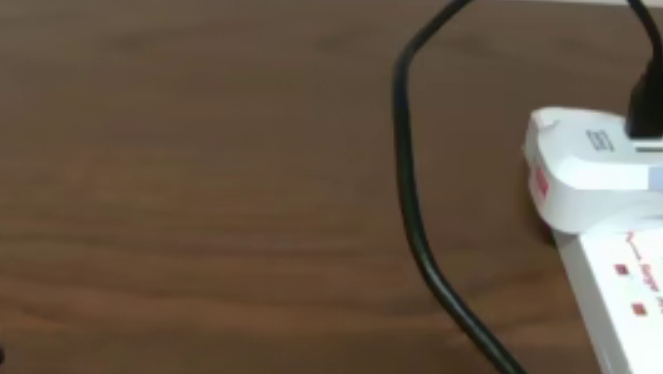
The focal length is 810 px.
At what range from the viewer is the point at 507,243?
14.81 inches

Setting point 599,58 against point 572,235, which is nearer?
point 572,235

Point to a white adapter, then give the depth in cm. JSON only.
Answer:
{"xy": [609, 158], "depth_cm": 33.6}

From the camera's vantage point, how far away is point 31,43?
1.709 ft

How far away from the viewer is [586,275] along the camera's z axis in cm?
33.8

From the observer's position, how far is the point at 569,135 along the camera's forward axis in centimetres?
34.7

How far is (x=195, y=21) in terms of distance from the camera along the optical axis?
55.4 cm

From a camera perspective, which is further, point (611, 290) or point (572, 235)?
point (572, 235)

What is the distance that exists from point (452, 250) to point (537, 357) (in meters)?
0.07

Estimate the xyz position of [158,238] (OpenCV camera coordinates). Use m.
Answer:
(-0.077, 0.022, 0.372)

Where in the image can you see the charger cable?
(429, 268)

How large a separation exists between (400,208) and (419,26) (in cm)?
21.5

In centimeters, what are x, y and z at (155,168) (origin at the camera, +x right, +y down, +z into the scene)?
(-8.8, -1.0, 41.4)

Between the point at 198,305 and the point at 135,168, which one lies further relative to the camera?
the point at 135,168

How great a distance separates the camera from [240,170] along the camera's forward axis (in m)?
0.42

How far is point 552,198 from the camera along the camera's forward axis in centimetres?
34.6

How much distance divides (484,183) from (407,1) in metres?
0.23

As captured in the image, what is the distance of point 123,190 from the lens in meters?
0.40

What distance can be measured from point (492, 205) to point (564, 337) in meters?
0.09
